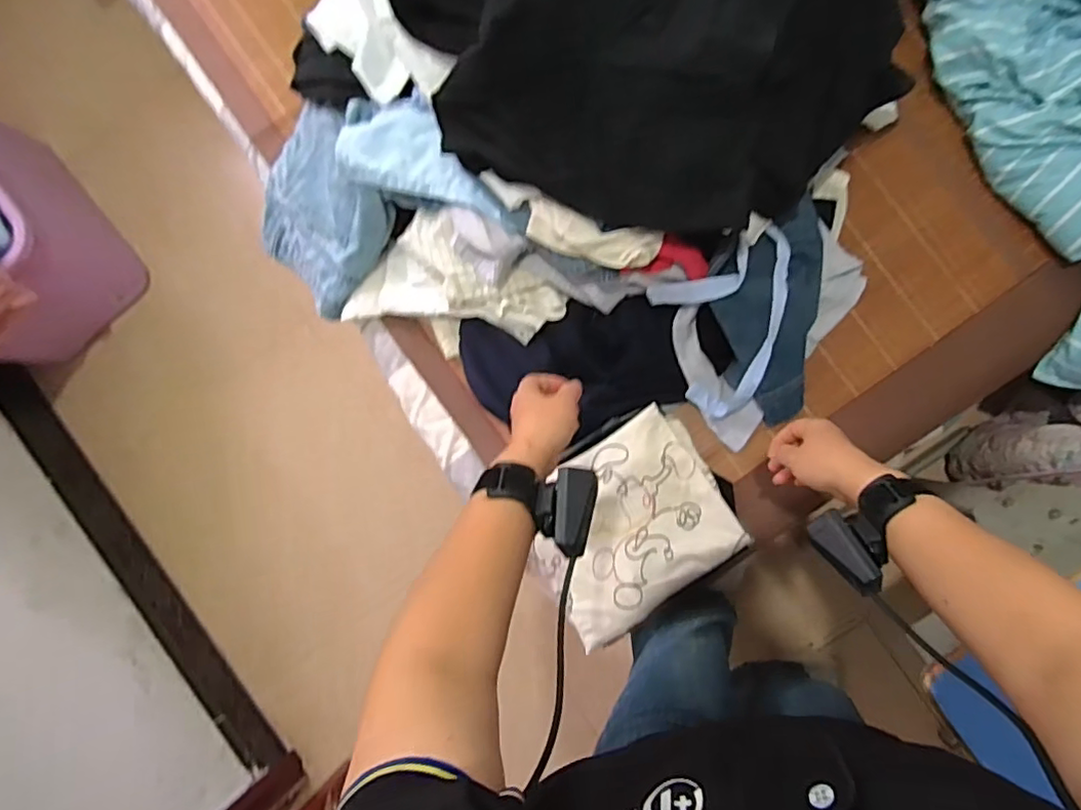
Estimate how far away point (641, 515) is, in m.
0.759
